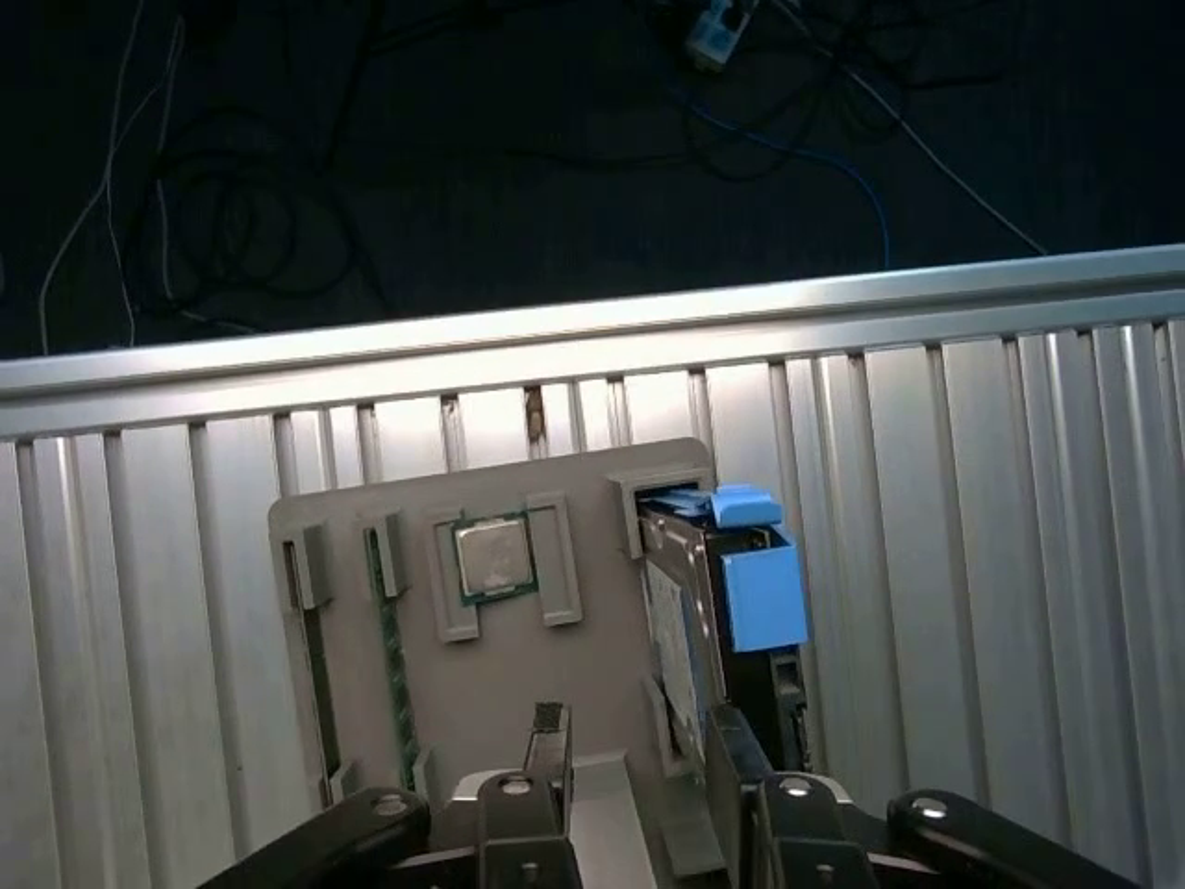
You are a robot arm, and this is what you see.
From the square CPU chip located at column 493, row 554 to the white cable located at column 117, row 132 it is 1.209 metres.
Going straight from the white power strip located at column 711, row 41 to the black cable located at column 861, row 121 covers 0.274 metres.
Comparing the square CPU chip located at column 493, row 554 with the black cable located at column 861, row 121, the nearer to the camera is the square CPU chip.
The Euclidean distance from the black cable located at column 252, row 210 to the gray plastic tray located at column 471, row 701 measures 1.062 metres.
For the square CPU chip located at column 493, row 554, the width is 0.033 metres.
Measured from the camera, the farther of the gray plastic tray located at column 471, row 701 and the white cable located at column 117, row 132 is the white cable.
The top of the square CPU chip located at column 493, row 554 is 0.020 metres above the table.
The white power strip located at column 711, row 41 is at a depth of 1.152 metres.
